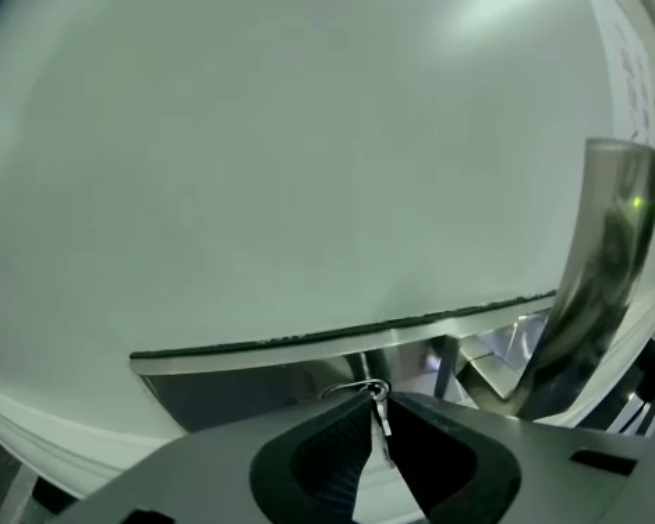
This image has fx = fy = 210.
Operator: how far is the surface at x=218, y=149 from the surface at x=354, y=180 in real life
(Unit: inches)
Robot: 2.1 in
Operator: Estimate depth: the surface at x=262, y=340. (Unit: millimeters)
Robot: 91 mm
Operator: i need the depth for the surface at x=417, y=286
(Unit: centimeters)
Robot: 9.1 cm
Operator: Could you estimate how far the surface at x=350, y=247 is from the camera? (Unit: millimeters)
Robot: 84 mm
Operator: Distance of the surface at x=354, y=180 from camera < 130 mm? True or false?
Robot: true
